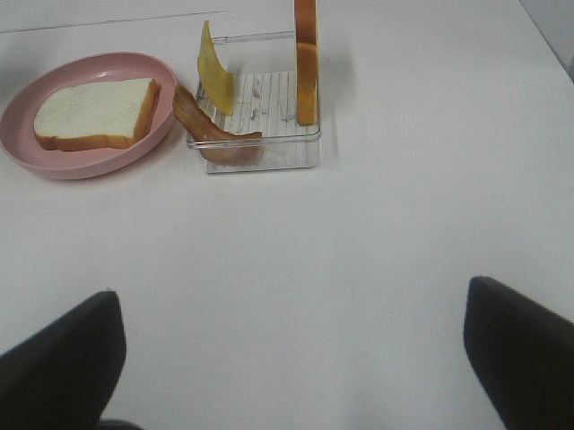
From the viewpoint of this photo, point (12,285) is 410 millimeters away.
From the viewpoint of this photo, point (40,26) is 710 millimeters away.
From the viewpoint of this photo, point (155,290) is 392 millimeters away.
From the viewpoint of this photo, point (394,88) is 532 millimeters away.
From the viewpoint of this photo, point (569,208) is 402 millimeters away.
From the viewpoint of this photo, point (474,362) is 116 millimeters away.
